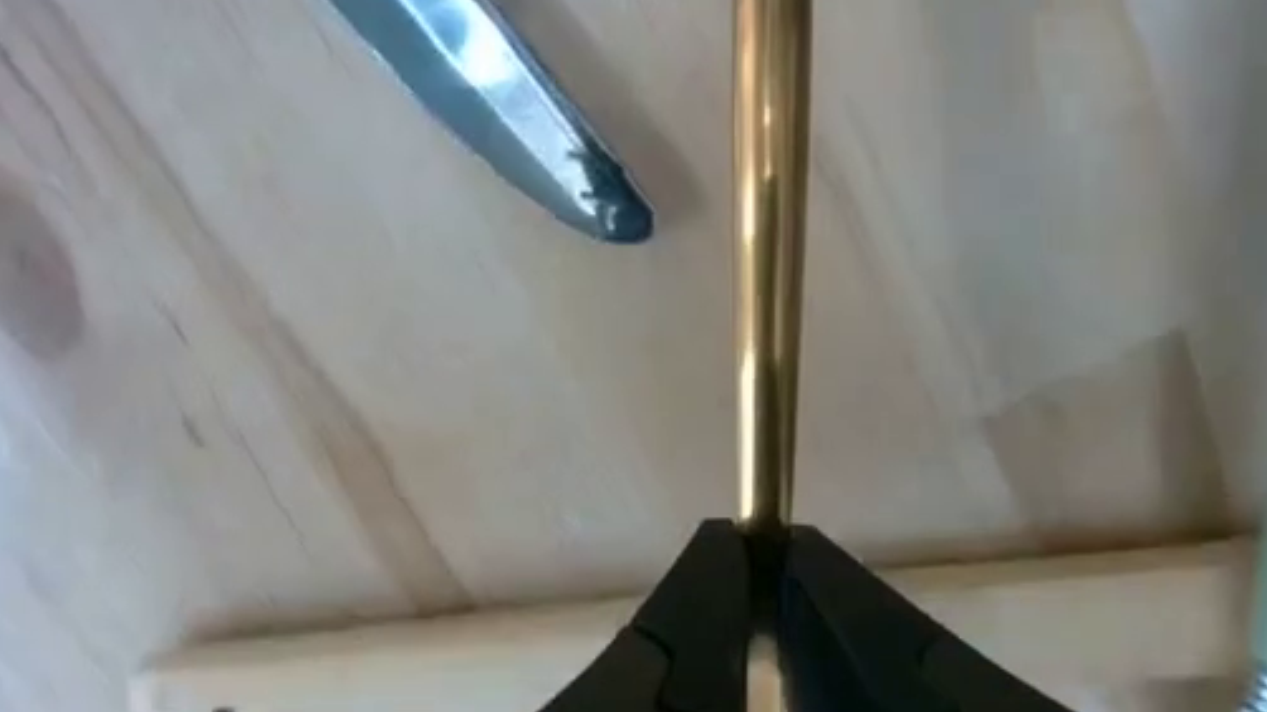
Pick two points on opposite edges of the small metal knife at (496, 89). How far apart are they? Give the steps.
Physical size ≈ 1.5 cm
Edge pixels: (452, 129), (534, 55)
Size in the image = √((534 − 452)² + (129 − 55)²) = 110 px
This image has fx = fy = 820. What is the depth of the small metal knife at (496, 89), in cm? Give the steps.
Distance = focal length × physical size / size in the image = 820 × 1.5 / 110 = 11.2 cm
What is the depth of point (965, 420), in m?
0.120
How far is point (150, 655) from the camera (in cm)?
13.9
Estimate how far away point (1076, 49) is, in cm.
10.5
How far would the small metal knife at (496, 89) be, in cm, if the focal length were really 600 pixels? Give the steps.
Distance = focal length × physical size / size in the image = 600 × 1.5 / 110 = 8.2 cm
